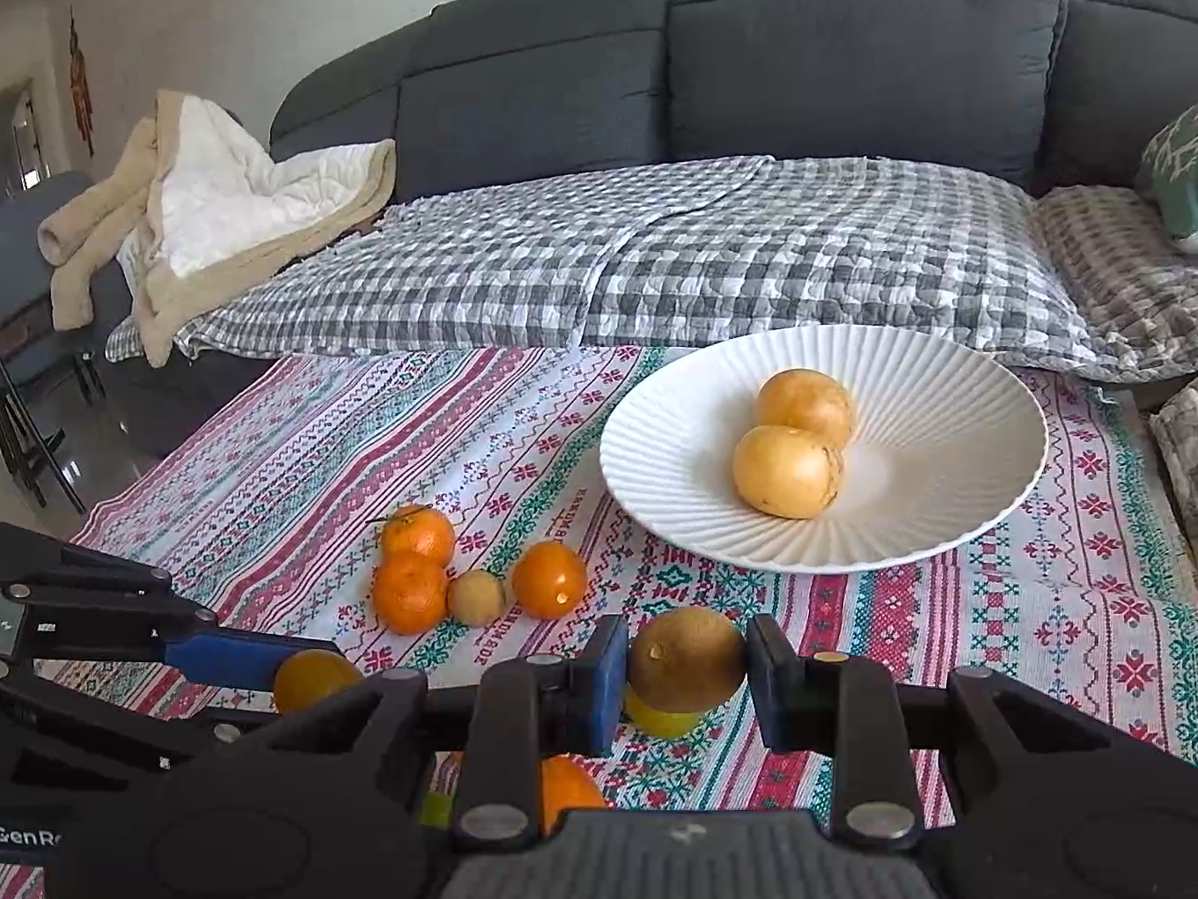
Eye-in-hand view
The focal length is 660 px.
<question>Would the brownish round fruit near (688, 652) need a longer hook than the brownish-gold fruit near (786, 470) to pull it in to the camera?</question>
<answer>No</answer>
<question>Should a rope on the patterned cloth near (1075, 597) be pulled leftwards to centre it in the frame?</question>
<answer>Yes</answer>
<question>Switching sharp focus from the brownish-gold fruit near (786, 470) to the brownish round fruit near (688, 652), should the focus distance move farther or nearer?</question>
<answer>Nearer</answer>
<question>If fog creeps into the image from the bottom edge, which of the brownish round fruit near (688, 652) or the brownish-gold fruit near (786, 470) is swallowed first?</question>
<answer>The brownish round fruit</answer>
